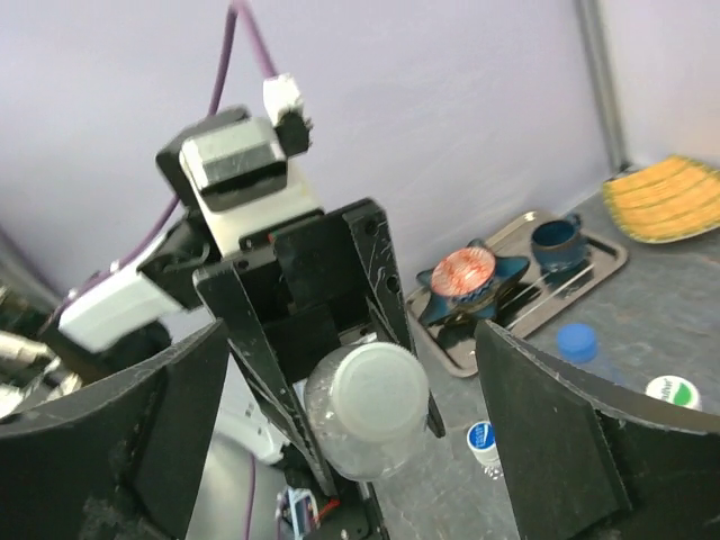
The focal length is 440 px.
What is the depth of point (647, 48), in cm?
69.3
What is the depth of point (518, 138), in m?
0.827
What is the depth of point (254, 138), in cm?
19.6
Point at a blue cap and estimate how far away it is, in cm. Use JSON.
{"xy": [576, 338], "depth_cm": 39.4}
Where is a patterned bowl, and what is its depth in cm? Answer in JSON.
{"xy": [464, 275], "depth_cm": 78.0}
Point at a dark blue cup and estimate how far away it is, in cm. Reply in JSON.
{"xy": [558, 244], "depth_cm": 75.2}
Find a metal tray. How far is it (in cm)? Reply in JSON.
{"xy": [541, 297], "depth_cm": 73.2}
